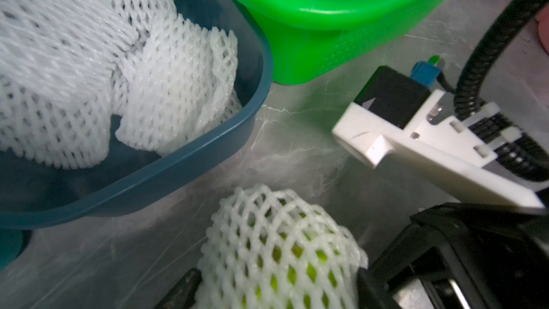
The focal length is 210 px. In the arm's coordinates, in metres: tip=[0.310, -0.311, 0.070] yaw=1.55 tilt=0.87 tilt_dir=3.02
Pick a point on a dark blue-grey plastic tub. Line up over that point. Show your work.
Dark blue-grey plastic tub: pixel (35, 186)
Spot straight below the gripper: (281, 279)
Error right in the picture ≈ -0.155 m
Error up in the picture ≈ 0.049 m
Picture right, in the arm's axes = (cos(yaw), sin(yaw)) = (cos(1.55), sin(1.55)) = (0.021, 1.000)
Picture up, in the arm's axes = (-sin(yaw), cos(yaw)) = (-1.000, 0.021)
Move = error right × picture right + error up × picture up = -0.155 × (0.021, 1.000) + 0.049 × (-1.000, 0.021) = (-0.052, -0.154) m
New position = tip + move = (0.310, -0.311) + (-0.052, -0.154) = (0.258, -0.465) m
Distance to move = √((-0.052)² + (-0.154)²) = 0.163 m
Already lined up (within 0.02 m)? 0.163 ≥ 0.02, so no
